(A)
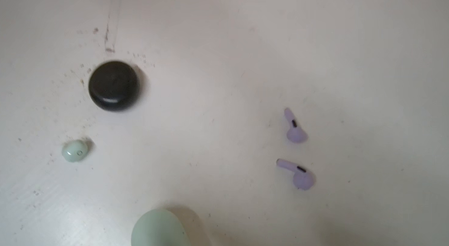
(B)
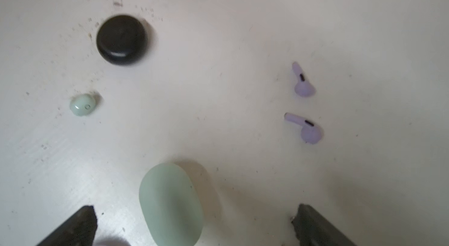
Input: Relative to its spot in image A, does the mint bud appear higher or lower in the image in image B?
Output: Higher.
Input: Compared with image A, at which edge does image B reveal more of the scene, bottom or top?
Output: Bottom.
